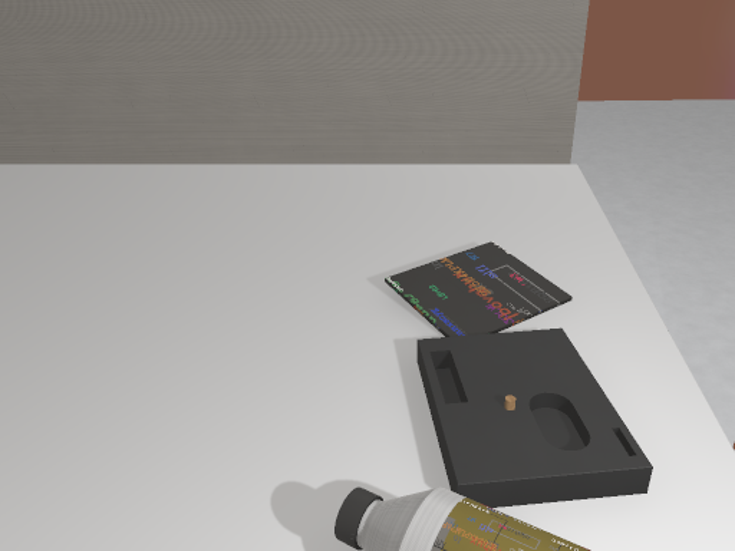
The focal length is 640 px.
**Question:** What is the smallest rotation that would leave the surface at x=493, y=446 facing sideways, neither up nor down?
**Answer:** 90°

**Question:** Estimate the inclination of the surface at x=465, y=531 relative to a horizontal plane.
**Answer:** 7°

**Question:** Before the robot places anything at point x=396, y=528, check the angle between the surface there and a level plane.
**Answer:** 43°

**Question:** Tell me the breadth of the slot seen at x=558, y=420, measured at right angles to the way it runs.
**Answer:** 1.2 inches

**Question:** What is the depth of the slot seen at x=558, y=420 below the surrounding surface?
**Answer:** 0.5 inches

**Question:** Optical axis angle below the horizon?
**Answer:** 28°

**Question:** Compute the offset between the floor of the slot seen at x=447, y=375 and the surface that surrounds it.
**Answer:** 0.7 inches

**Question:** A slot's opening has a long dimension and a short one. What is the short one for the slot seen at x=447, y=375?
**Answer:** 0.6 inches

